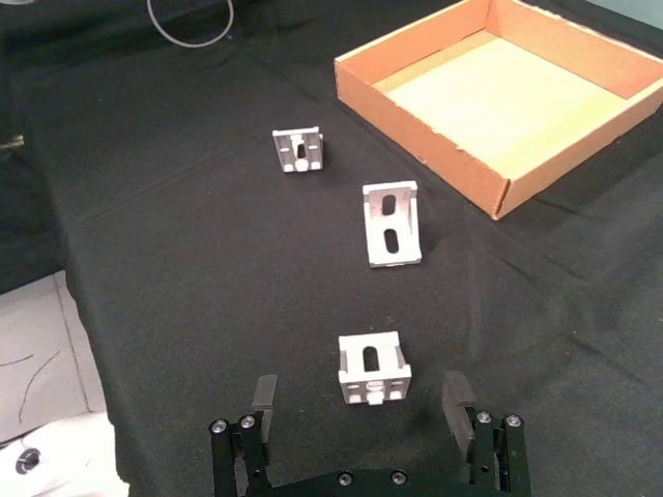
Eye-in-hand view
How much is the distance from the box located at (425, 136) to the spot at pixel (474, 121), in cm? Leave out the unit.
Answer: 7.7
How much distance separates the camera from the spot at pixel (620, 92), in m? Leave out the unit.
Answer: 0.365
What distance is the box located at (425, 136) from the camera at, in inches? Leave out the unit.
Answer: 12.3
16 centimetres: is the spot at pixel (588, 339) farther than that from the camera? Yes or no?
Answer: yes
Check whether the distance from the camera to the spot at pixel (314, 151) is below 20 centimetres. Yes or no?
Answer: no
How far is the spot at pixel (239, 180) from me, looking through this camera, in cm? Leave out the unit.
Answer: 34.2
